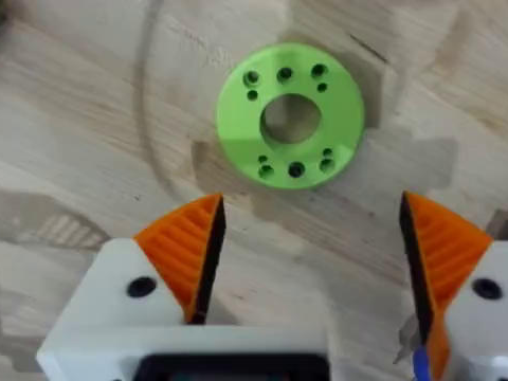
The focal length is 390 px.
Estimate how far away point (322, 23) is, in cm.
22.3
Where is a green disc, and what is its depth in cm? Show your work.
Location: (289, 69)
Endpoints: (217, 116), (363, 116)
Apparent size = 363 - 217 = 146 px
Actual size: about 8.5 cm
Distance = focal length * actual size / apparent size = 390 * 8.5 / 146 = 22.7 cm
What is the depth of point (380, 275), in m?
0.31
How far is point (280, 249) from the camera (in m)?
0.29
